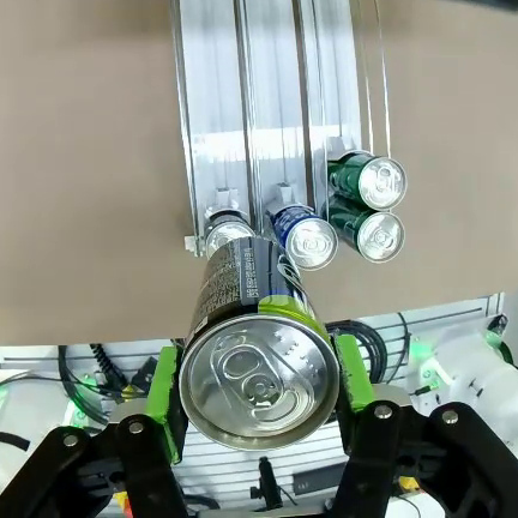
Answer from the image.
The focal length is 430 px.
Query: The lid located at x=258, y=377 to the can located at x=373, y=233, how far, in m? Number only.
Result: 0.320
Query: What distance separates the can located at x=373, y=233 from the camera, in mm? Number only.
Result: 409
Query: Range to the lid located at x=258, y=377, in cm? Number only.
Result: 12.2
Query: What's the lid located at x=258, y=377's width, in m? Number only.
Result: 0.046
